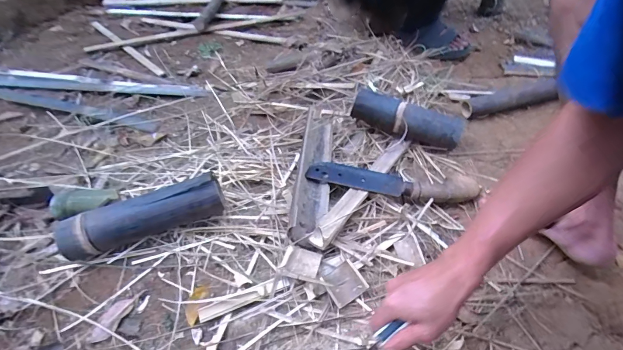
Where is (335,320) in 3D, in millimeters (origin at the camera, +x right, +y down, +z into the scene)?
(41, 248, 594)

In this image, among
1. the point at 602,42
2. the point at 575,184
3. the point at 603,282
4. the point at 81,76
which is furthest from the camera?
the point at 81,76

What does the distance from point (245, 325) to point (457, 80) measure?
0.94 meters

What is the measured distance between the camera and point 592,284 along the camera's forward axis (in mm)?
623

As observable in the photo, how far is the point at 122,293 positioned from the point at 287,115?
24.26 inches

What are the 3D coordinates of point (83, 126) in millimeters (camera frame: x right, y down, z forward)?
(-690, -147, 1052)

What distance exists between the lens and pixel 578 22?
0.47 metres

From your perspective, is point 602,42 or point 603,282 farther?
point 603,282

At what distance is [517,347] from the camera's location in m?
0.56

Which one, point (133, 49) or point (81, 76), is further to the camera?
point (133, 49)

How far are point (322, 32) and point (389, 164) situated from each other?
0.85 meters

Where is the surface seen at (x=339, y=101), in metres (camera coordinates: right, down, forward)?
(0.081, -0.212, 1.010)

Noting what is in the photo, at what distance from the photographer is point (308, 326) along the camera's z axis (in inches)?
23.13

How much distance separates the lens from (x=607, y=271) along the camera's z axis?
0.63m

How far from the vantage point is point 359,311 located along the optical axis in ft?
2.00

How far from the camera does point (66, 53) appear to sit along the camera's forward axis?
4.744 ft

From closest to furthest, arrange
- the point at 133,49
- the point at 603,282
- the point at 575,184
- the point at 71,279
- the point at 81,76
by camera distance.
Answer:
the point at 575,184
the point at 603,282
the point at 71,279
the point at 81,76
the point at 133,49

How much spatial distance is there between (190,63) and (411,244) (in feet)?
3.63

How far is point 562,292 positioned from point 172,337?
683mm

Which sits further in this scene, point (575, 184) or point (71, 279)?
point (71, 279)

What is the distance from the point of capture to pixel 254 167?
2.766 feet

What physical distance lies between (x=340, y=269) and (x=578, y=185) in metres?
0.39

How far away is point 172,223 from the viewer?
70.6 centimetres
